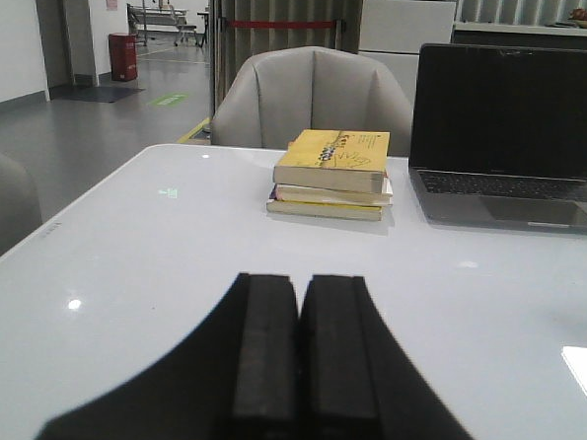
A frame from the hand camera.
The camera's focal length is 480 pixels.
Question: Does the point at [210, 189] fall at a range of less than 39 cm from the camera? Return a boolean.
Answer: false

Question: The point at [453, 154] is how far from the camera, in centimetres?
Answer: 80.9 cm

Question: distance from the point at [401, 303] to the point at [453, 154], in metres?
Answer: 0.426 m

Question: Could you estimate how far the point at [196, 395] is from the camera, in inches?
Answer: 2.9 in

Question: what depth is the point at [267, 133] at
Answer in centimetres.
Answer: 115.5 cm

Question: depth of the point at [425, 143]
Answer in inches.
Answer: 31.8 in

